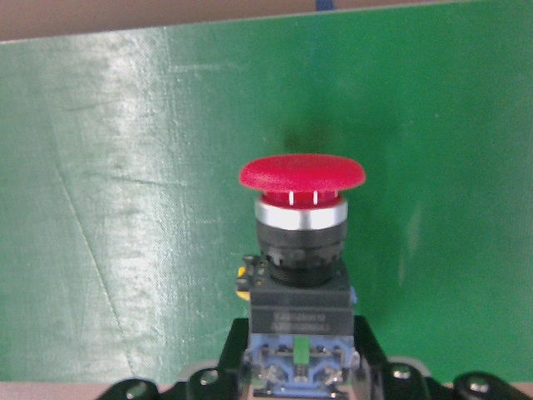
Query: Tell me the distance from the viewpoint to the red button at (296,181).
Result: 11.4cm
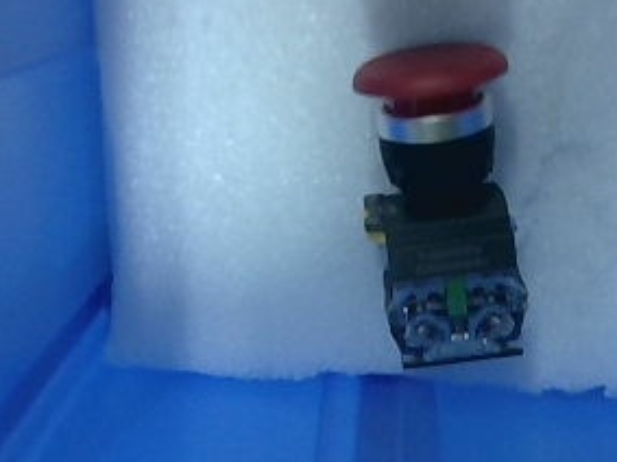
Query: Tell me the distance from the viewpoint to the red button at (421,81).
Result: 24.2cm
